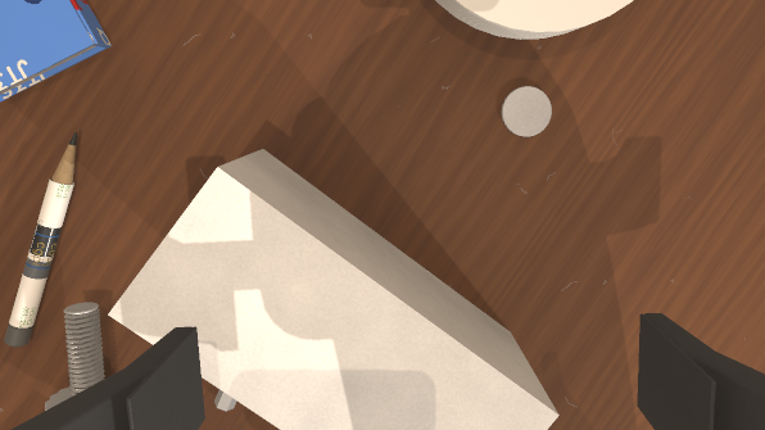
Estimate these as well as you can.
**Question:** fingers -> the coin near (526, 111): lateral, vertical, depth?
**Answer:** 4.4 cm right, then 5.8 cm up, then 10.1 cm forward

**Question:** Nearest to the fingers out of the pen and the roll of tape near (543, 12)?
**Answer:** the roll of tape

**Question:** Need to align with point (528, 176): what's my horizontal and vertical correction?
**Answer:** 4.5 cm right, then 3.2 cm up

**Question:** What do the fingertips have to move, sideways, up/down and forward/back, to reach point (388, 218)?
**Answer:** 1.1 cm left, then 1.5 cm up, then 10.0 cm forward

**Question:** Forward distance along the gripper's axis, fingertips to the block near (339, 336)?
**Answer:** 3.2 cm

